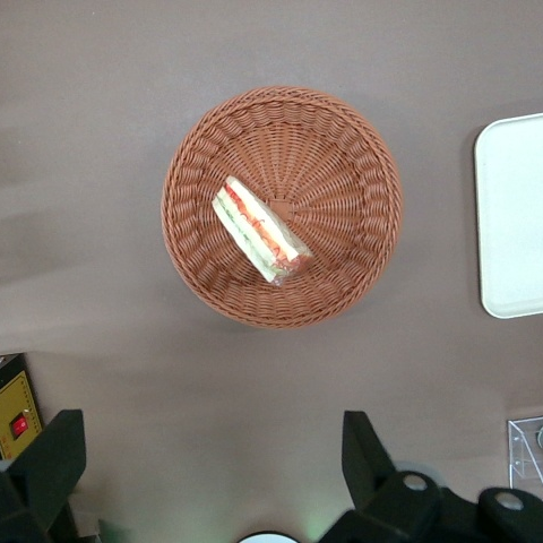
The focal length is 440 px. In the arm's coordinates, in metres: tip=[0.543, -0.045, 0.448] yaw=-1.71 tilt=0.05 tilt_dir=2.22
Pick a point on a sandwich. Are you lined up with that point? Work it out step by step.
Sandwich: at (260, 230)
Where the gripper would land: (249, 251)
Offset right in the picture ~ 0.016 m
Offset up in the picture ~ 0.038 m
Picture right, in the arm's axes = (cos(yaw), sin(yaw)) = (cos(-1.71), sin(-1.71)) = (-0.139, -0.990)
Picture up, in the arm's axes = (-sin(yaw), cos(yaw)) = (0.990, -0.139)
Move = offset right * picture right + offset up * picture up = 0.016 * (-0.139, -0.990) + 0.038 * (0.990, -0.139) = (0.035, -0.021) m
Target = tip + move = (0.543, -0.045) + (0.035, -0.021) = (0.578, -0.066) m
Length of the move = sqrt(0.035**2 + (-0.021)**2) = 0.041 m
Lined up (within 0.02 m)? 0.041 >= 0.02, so no
